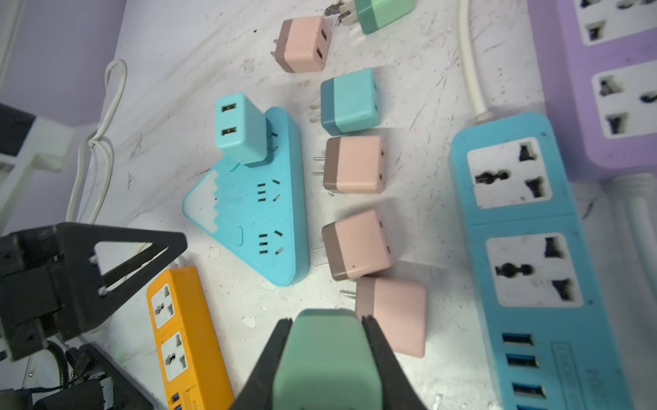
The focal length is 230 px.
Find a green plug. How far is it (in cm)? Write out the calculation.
Location: (327, 373)
Opposite edges: (280, 359), (373, 359)
Apparent size = 373 − 280 = 93 px
Actual size ≈ 2.6 cm
Depth = focal length × actual size ÷ apparent size = 230 × 2.6 ÷ 93 = 6.4 cm
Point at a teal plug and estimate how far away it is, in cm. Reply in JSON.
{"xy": [375, 13], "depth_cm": 19.6}
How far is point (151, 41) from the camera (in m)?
0.415
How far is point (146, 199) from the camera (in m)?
0.350
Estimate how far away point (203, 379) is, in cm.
21.5
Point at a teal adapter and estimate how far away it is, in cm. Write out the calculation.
Location: (350, 96)
Opposite edges: (320, 109), (377, 96)
Apparent size = √((377 − 320)² + (109 − 96)²) = 58 px
Actual size ≈ 4.7 cm
Depth = focal length × actual size ÷ apparent size = 230 × 4.7 ÷ 58 = 18.6 cm
